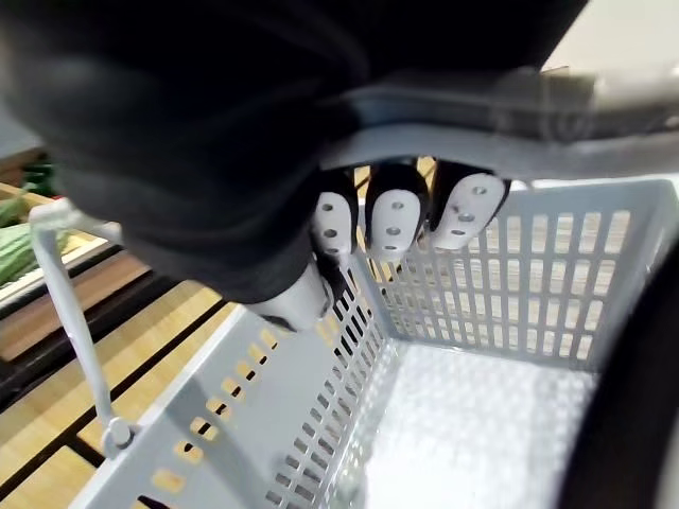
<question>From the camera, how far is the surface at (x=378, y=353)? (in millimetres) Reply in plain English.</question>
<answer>The camera is separated from the surface at (x=378, y=353) by 348 mm.</answer>
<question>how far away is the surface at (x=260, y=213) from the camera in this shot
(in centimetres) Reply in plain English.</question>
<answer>The surface at (x=260, y=213) is at a depth of 6.0 cm.</answer>
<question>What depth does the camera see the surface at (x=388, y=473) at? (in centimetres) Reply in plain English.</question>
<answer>From where the picture was taken, the surface at (x=388, y=473) is about 27.0 cm away.</answer>
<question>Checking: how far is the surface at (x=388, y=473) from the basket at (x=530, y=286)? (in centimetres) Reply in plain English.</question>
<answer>The distance of the surface at (x=388, y=473) from the basket at (x=530, y=286) is about 19.2 cm.</answer>
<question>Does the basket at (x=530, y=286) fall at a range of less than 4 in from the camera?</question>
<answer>no</answer>
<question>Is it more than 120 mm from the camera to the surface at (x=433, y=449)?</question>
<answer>yes</answer>
